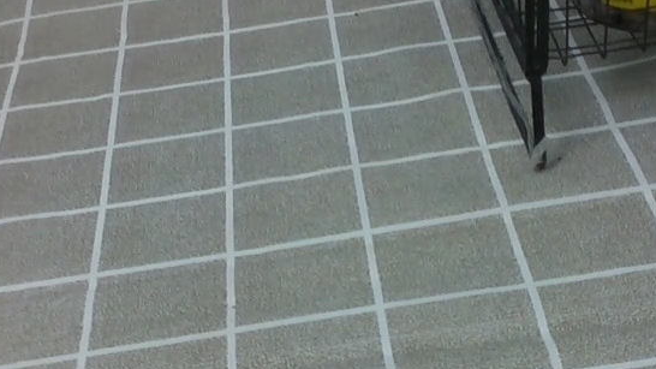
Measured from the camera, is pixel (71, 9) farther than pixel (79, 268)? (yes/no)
Yes.
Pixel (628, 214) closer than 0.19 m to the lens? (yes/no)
No.
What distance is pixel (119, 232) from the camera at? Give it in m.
0.39
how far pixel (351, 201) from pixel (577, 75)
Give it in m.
0.11
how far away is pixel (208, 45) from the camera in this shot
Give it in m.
0.49
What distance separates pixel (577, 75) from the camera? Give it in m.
0.42
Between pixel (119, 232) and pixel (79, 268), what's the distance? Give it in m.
0.02
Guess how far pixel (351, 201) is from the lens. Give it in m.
0.38
